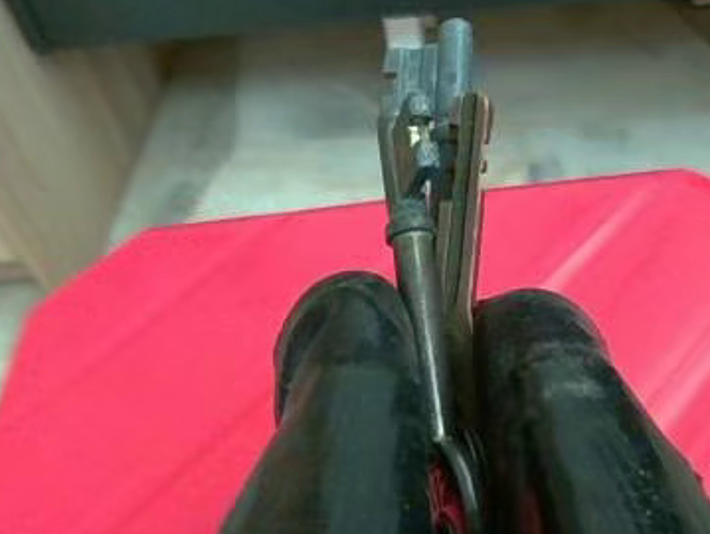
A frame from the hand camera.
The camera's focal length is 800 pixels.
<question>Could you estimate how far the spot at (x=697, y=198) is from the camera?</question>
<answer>26.4 cm.</answer>
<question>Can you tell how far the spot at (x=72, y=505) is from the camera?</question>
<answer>22.4 cm.</answer>
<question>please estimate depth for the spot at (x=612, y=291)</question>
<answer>24.4 cm.</answer>
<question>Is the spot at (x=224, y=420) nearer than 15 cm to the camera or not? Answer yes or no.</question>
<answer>No.</answer>
